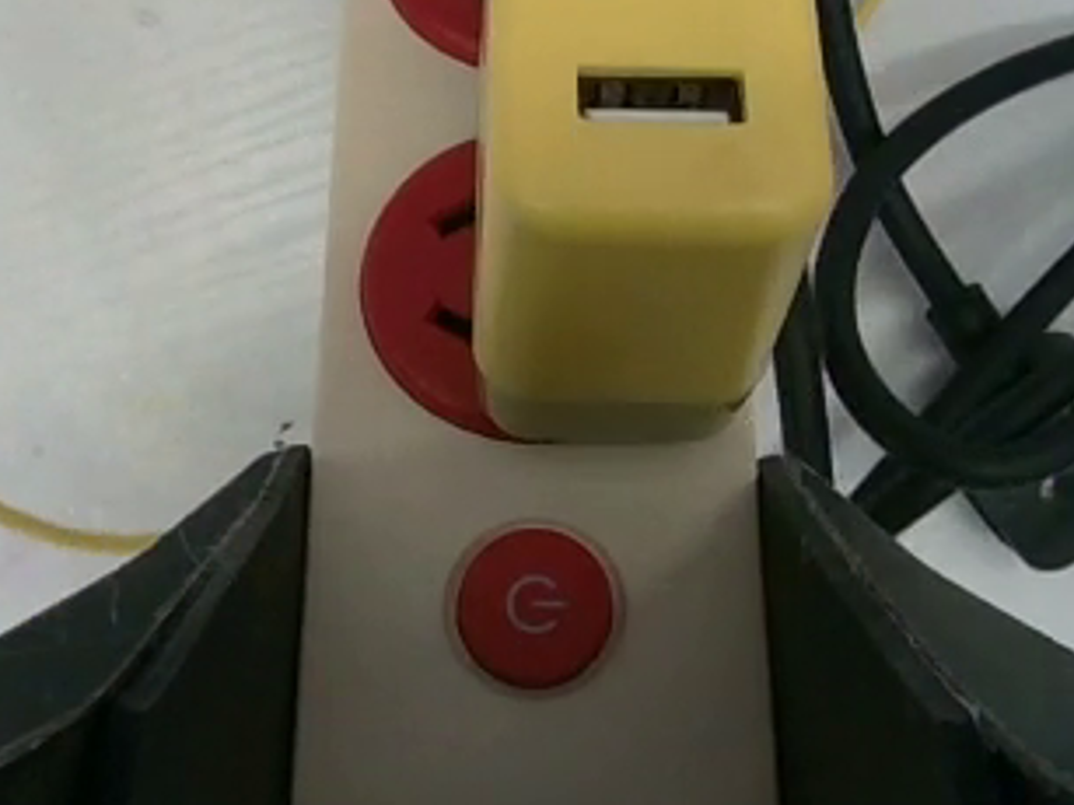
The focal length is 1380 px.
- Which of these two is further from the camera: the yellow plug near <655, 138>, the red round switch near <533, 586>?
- The red round switch
